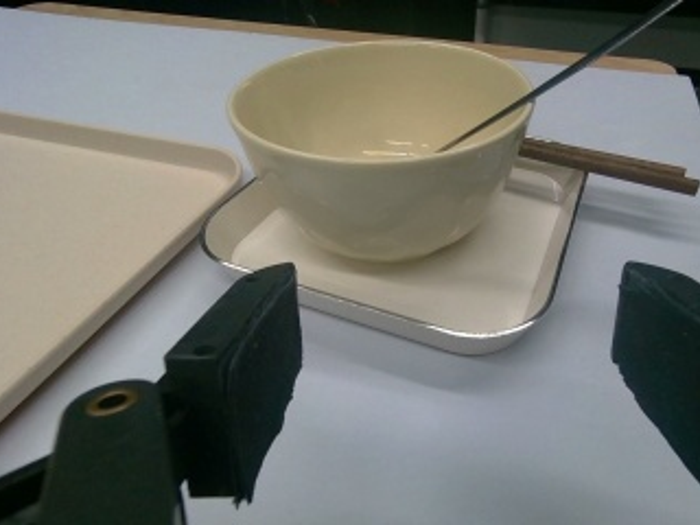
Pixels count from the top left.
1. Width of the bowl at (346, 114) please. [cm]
9.8
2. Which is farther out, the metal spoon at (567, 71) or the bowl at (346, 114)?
bowl
